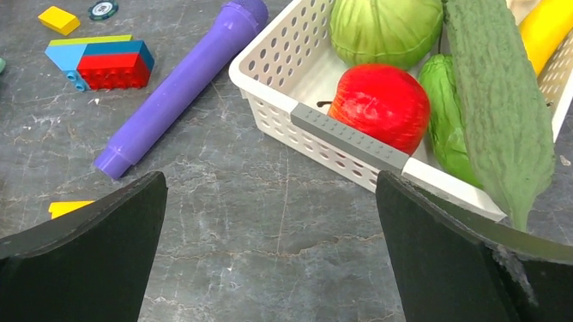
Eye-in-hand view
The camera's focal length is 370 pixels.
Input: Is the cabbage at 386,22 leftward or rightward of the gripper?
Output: right
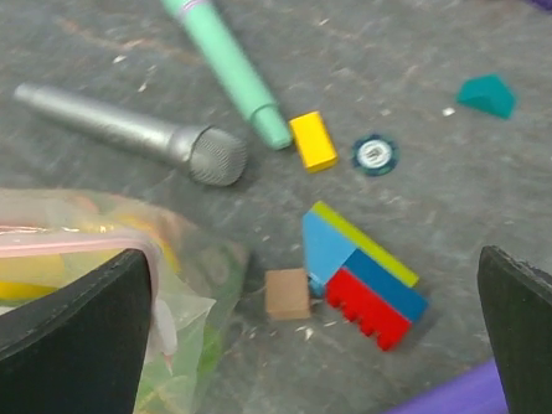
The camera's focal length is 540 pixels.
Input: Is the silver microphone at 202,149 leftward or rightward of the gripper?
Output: left
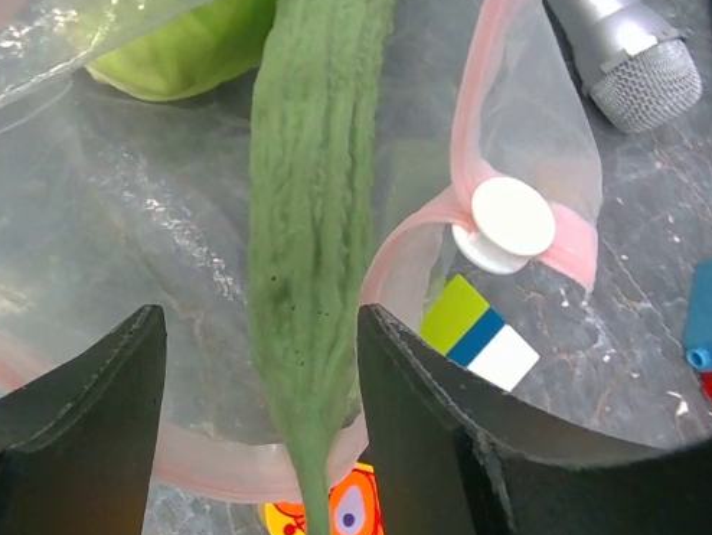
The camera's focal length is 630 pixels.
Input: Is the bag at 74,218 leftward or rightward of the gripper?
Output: left
